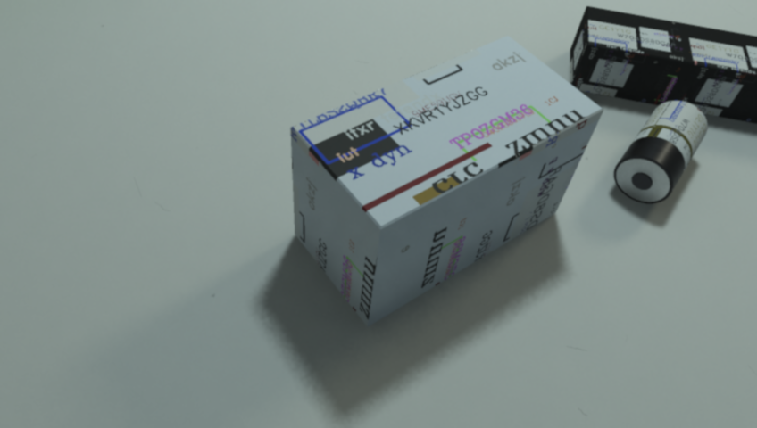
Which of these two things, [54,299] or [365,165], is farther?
[54,299]

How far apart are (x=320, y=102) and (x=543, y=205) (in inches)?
6.09

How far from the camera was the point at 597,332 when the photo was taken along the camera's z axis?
12.50 inches

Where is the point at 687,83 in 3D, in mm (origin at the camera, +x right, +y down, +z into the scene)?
(198, -84, 412)

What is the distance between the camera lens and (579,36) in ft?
1.43

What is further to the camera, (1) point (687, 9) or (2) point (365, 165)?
(1) point (687, 9)

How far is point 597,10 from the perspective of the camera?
1.408ft

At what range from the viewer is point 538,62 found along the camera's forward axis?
1.050ft

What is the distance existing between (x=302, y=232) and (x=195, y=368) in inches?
3.30

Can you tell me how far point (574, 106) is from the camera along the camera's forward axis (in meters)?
0.30

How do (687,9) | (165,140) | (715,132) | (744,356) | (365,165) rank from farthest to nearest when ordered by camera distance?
(687,9) > (715,132) > (165,140) > (744,356) > (365,165)

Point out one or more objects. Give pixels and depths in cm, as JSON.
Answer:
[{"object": "battery", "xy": [661, 152], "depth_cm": 35.4}]

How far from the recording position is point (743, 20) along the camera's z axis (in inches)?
19.82

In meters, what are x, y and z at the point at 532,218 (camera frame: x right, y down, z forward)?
(0.083, 0.003, 0.346)

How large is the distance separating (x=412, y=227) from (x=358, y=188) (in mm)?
28

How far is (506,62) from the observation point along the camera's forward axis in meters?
0.32

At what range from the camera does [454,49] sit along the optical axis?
1.481 feet
